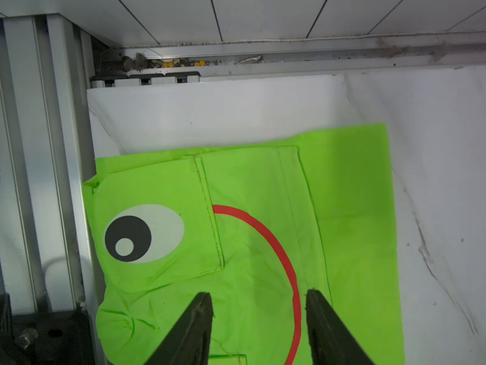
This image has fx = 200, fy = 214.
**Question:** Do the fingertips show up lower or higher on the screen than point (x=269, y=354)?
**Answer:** higher

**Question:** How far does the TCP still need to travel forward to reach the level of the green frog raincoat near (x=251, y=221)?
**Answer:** 6.8 centimeters

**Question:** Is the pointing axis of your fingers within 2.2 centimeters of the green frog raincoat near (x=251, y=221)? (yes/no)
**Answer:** yes

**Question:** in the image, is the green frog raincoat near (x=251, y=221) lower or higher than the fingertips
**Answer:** higher

